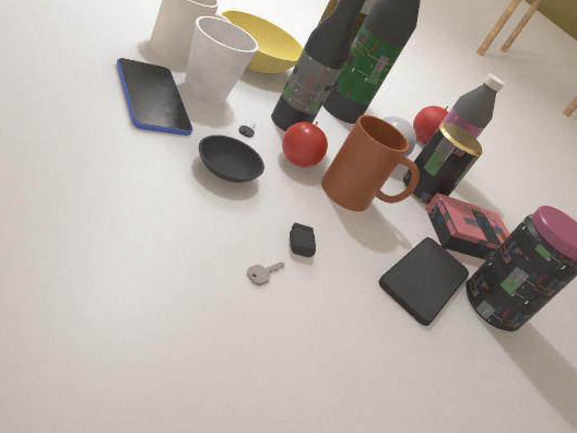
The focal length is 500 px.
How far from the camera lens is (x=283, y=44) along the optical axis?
881mm

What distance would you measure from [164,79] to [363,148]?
28.2 centimetres

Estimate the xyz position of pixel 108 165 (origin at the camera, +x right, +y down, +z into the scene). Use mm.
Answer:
(-178, -52, 521)

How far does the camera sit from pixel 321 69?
0.66 metres

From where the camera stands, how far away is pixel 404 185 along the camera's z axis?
0.75 m

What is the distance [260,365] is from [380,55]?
52.6cm

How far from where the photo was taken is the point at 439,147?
0.69 meters

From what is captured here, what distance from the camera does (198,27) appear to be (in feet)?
2.06

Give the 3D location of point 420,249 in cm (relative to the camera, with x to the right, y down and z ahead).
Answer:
(16.9, 4.2, 63.2)

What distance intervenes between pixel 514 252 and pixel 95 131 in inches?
18.78

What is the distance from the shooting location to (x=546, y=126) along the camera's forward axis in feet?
4.68

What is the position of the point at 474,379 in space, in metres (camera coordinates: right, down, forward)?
(0.193, 0.168, 0.514)

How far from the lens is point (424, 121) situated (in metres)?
0.87

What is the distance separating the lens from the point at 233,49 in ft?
2.05

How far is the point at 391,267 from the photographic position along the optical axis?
1.912 feet
